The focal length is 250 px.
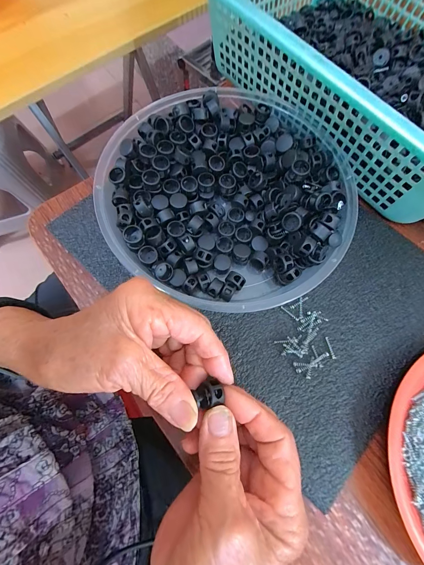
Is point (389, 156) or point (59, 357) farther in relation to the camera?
point (389, 156)

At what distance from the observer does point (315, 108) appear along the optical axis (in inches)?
9.88

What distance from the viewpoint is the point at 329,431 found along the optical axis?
20.5 centimetres

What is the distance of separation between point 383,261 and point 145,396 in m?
0.255

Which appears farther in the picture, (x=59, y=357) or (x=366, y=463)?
(x=366, y=463)

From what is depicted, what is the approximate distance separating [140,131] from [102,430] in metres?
0.321

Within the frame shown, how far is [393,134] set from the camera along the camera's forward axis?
0.207 m

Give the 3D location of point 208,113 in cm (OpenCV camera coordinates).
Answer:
(-0.4, -17.5, 26.1)

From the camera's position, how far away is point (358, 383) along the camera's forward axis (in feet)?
0.716

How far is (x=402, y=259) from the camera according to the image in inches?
10.09

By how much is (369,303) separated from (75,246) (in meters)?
0.288

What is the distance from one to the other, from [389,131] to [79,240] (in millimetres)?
291

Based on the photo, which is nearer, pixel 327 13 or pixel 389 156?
pixel 389 156

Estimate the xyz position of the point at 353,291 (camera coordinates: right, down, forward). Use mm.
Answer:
(137, 9, 244)

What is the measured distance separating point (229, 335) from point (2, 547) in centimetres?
20.2

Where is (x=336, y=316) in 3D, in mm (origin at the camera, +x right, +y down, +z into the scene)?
(116, 32, 235)

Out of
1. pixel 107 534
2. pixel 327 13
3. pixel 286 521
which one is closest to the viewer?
pixel 286 521

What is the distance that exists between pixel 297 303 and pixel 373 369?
0.283 feet

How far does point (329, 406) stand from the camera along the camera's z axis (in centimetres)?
21.1

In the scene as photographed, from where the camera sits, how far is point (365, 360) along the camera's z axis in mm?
224

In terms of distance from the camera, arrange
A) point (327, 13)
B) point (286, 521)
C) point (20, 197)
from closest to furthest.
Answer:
point (286, 521)
point (327, 13)
point (20, 197)

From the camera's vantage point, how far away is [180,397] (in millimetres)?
150

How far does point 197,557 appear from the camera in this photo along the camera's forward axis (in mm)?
117
